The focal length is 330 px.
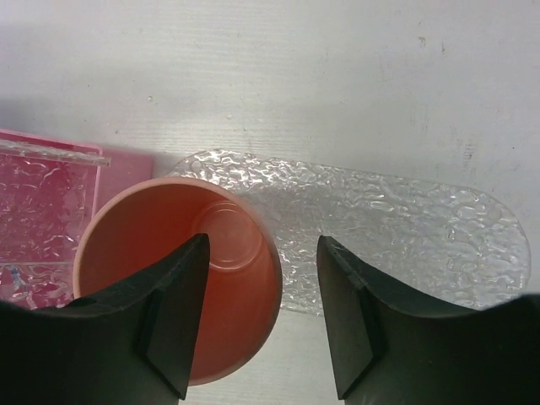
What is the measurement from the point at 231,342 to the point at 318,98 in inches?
7.26

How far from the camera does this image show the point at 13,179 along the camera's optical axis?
0.730ft

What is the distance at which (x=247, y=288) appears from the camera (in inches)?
7.41

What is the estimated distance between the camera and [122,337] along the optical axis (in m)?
0.061

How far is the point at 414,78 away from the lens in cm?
24.5

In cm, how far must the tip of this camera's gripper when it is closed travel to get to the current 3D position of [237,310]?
4.7

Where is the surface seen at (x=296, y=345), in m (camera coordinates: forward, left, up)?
(0.269, -0.023, -0.117)

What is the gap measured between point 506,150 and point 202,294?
0.242 meters

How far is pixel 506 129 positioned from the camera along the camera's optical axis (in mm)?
242

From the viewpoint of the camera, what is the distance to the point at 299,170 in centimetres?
25.7

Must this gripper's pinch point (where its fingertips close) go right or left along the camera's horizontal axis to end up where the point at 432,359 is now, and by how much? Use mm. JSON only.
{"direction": "right", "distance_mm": 29}

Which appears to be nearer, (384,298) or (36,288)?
(384,298)

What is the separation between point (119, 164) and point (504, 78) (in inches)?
11.06

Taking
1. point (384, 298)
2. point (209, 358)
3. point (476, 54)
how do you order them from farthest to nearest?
point (476, 54) → point (209, 358) → point (384, 298)

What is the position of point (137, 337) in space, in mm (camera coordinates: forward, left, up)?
(68, 27, -28)

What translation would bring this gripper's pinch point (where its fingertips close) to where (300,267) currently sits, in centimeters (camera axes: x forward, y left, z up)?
(11.4, -2.9, -3.3)

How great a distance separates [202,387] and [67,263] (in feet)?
0.508

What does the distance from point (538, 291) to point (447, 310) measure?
0.824 ft

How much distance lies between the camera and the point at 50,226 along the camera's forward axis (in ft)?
0.865

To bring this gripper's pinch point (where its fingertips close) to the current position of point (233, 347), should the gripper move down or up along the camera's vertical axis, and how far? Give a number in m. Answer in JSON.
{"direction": "down", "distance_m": 0.044}

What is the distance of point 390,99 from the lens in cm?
24.8

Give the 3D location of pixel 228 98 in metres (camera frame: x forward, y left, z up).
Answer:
(0.259, 0.031, 0.080)

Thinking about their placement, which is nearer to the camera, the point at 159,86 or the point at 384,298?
the point at 384,298

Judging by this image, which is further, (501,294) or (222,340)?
(501,294)

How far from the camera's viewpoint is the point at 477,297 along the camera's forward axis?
0.826ft

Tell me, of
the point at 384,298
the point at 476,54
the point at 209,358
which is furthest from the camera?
the point at 476,54

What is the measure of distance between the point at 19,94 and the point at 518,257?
0.418 meters
